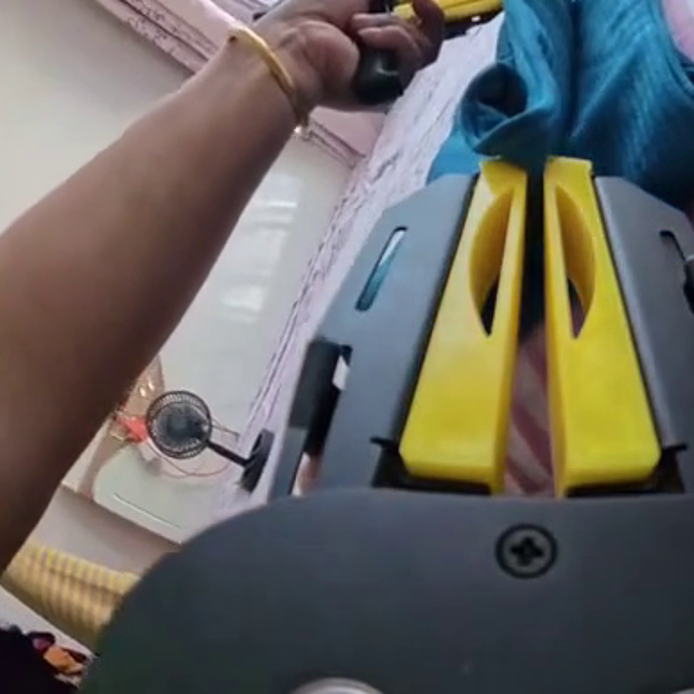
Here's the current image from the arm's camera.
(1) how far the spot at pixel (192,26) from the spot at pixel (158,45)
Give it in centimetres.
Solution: 36.5 centimetres.
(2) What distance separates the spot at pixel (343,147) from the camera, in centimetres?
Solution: 285.1 centimetres.
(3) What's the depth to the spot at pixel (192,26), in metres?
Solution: 2.608 metres.
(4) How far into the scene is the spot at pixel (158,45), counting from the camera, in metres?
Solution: 2.832 metres.
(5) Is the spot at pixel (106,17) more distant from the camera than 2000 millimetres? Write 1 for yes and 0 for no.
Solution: 1
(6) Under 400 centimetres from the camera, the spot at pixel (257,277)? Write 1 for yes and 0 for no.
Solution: 1
